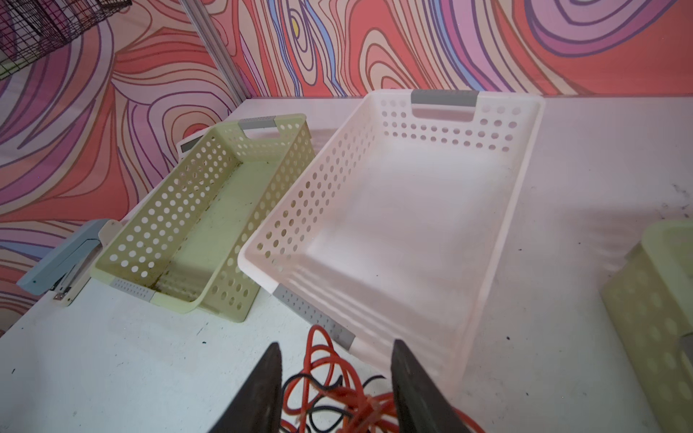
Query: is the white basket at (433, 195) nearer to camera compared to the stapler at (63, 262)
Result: Yes
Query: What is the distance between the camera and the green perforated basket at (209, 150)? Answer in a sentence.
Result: The camera sees the green perforated basket at (209, 150) at a depth of 0.450 metres.
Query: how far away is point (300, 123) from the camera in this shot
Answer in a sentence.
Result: From the viewpoint of this photo, point (300, 123) is 0.380 metres away.
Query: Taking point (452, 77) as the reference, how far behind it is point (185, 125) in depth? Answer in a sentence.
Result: In this image, point (185, 125) is behind point (452, 77) by roughly 0.201 metres.
